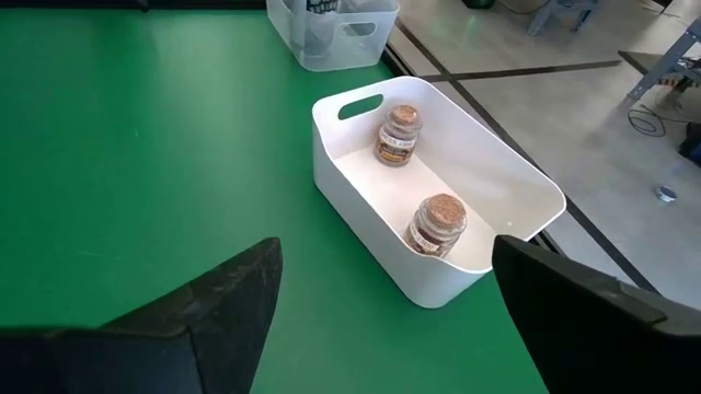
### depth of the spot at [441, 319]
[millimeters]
285

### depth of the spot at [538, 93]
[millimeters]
2361

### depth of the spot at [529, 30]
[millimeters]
3042

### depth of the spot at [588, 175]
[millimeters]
1886

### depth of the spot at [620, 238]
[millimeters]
1624

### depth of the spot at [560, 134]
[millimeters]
2095

